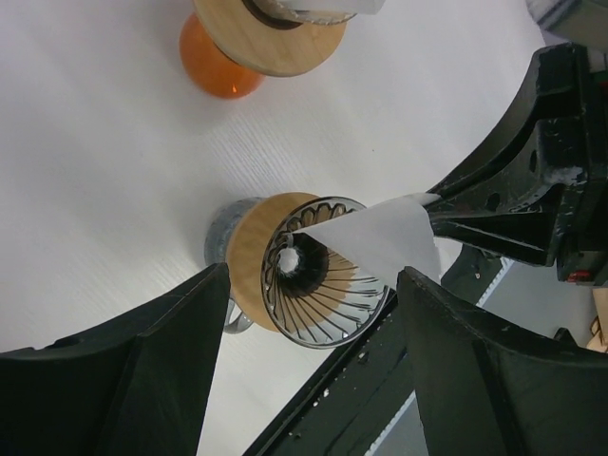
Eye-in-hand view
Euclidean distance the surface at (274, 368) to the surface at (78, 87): 14 inches
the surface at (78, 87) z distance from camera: 13 inches
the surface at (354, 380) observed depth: 19 inches
